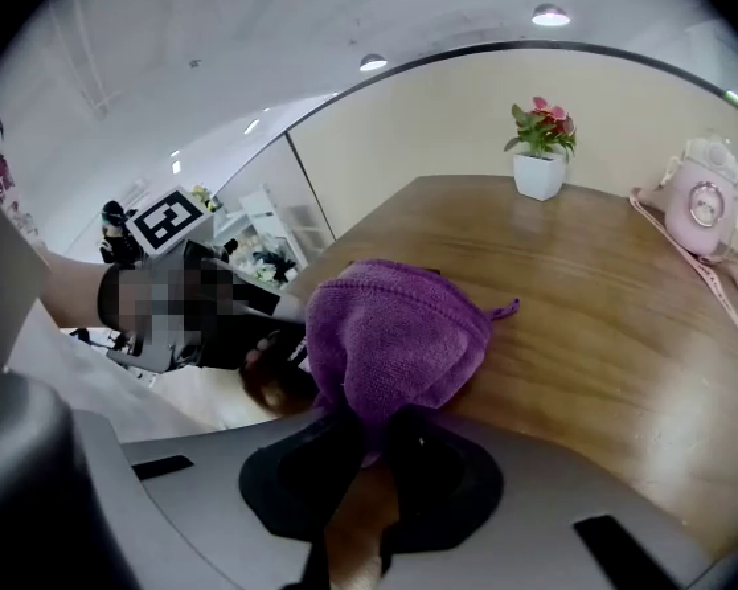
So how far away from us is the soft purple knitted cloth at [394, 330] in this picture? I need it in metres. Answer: The depth is 0.096 metres.
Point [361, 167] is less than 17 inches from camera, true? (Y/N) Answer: N
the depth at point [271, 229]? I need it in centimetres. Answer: Looks like 89.0 centimetres.
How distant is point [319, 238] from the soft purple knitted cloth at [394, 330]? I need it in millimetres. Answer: 1033 millimetres or so.
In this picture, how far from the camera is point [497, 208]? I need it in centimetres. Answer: Around 25.8 centimetres.
